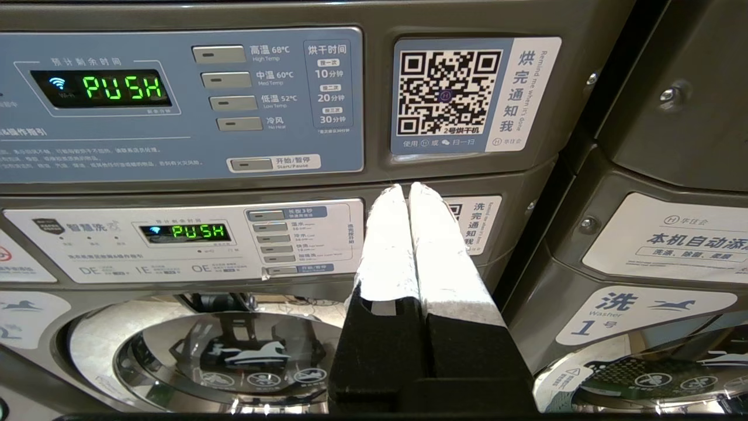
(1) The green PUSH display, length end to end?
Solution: about 6.8 centimetres
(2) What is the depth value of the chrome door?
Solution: about 53.6 centimetres
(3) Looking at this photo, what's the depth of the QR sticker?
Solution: about 24.0 centimetres
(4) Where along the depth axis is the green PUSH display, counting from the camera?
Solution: about 21.6 centimetres
